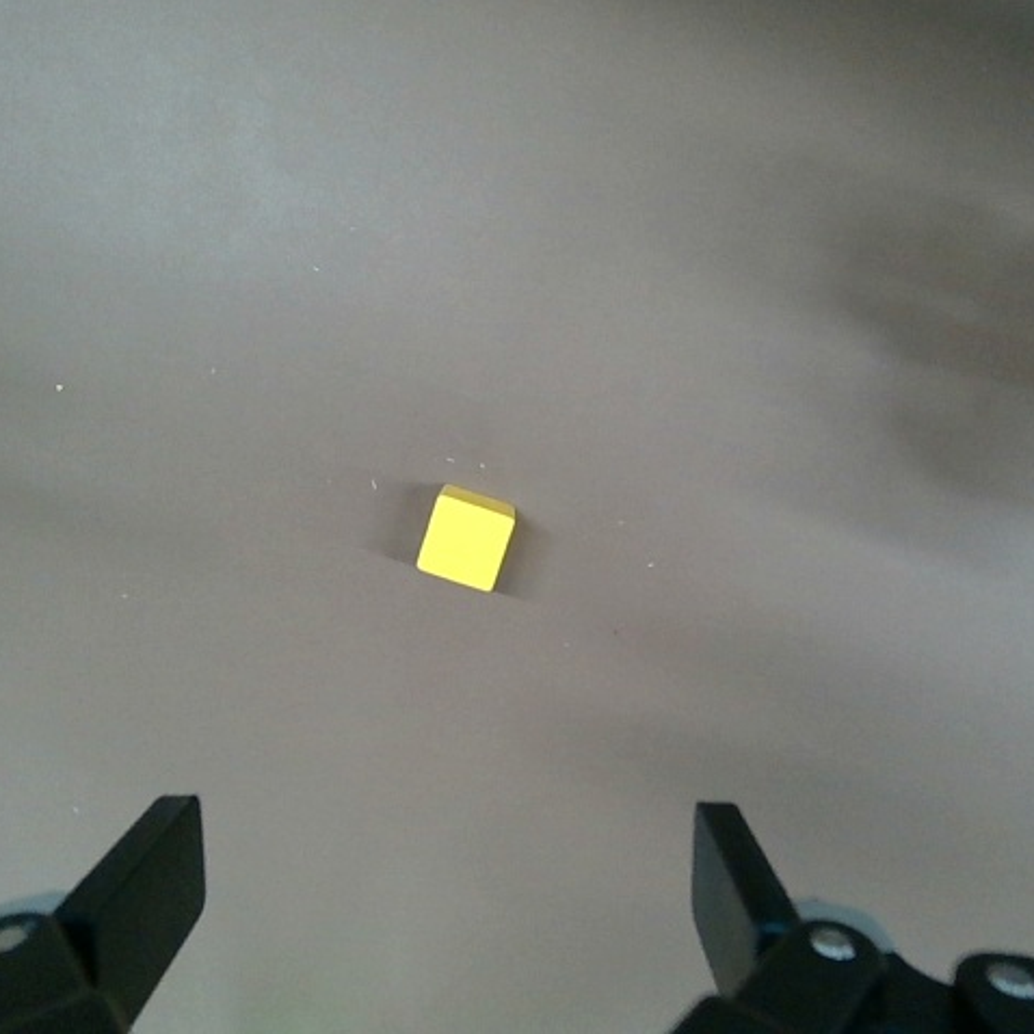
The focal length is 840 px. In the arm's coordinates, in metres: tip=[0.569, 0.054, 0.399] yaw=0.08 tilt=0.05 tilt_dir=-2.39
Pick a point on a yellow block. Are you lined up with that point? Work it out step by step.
Yellow block: at (470, 524)
Going straight down, the gripper lands at: (511, 530)
Offset right in the picture ≈ -0.025 m
Offset up in the picture ≈ 0.004 m
Picture right, in the arm's axes = (cos(yaw), sin(yaw)) = (cos(0.08), sin(0.08)) = (0.997, 0.080)
Picture up, in the arm's axes = (-sin(yaw), cos(yaw)) = (-0.080, 0.997)
Move = offset right × picture right + offset up × picture up = -0.025 × (0.997, 0.080) + 0.004 × (-0.080, 0.997) = (-0.025, 0.002) m
Goal = tip + move = (0.569, 0.054) + (-0.025, 0.002) = (0.544, 0.056) m
Length of the move = √((-0.025)² + 0.002²) = 0.025 m
Lined up (within 0.02 m)? 0.025 ≥ 0.02, so no
